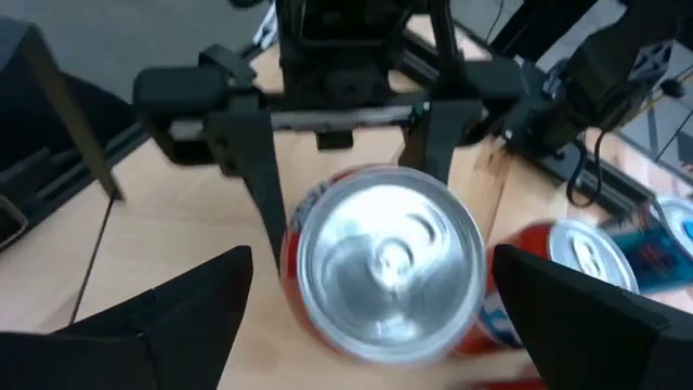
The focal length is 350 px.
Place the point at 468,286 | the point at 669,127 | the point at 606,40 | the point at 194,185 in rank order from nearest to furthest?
the point at 468,286
the point at 194,185
the point at 606,40
the point at 669,127

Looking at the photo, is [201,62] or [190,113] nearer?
[190,113]

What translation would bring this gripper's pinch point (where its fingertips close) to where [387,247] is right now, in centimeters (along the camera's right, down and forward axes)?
(0.2, -0.4, -0.5)

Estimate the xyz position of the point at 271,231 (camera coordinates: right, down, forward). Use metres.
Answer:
(-0.032, 0.015, 0.154)

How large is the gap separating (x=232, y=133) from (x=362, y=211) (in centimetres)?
7.9

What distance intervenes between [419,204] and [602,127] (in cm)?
41.3

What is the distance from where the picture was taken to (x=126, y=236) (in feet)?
0.75

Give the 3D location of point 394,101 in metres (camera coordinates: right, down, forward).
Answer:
(0.027, -0.052, 0.187)

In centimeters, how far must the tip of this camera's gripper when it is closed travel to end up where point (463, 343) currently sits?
16.9

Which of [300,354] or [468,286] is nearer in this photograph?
[468,286]

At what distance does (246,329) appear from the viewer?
22.8 cm

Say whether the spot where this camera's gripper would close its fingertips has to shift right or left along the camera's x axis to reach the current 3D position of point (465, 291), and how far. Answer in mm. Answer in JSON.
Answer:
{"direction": "right", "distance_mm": 25}

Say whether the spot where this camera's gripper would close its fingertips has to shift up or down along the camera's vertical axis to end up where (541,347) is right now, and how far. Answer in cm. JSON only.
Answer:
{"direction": "down", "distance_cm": 1.8}

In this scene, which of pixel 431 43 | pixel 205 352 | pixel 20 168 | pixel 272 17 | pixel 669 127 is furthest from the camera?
pixel 669 127

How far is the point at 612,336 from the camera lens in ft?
0.21

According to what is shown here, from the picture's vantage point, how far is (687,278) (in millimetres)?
200

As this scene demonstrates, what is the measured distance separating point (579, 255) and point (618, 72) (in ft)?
0.93

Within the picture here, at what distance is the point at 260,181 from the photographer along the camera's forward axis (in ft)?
0.51

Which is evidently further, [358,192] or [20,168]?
[20,168]

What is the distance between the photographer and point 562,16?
802mm

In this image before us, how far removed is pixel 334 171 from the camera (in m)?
0.36

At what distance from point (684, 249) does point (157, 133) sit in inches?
11.17

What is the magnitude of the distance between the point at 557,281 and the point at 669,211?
7.53 inches

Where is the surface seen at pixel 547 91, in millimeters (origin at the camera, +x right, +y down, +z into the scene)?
(282, -147, 481)

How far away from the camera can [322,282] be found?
101 millimetres

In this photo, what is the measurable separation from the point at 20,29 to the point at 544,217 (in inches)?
19.08

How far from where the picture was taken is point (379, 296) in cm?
10.1
